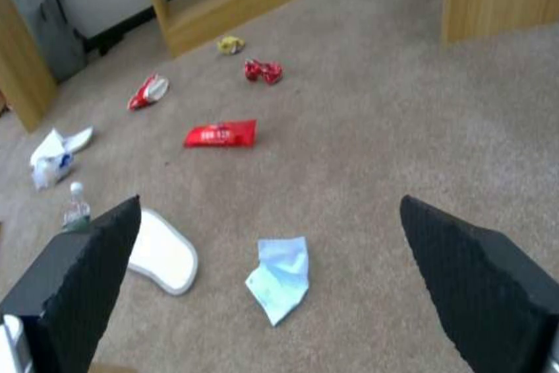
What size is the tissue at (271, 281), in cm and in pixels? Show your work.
True size ≈ 11.0 cm
Endpoints: (244, 282), (308, 281)
Size in pixels = sqrt((308 - 244)^2 + (282 - 281)^2) = 64 px
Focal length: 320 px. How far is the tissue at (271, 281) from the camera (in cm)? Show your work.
Depth = focal length * true size / size in pixels = 320 * 11.0 / 64 = 55.0 cm
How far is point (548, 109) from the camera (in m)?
0.592
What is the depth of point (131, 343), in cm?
58.8
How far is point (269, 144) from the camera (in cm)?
80.0
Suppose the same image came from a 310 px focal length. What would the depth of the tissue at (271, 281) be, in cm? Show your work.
Depth = focal length * true size / size in pixels = 310 * 11.0 / 64 = 53.3 cm
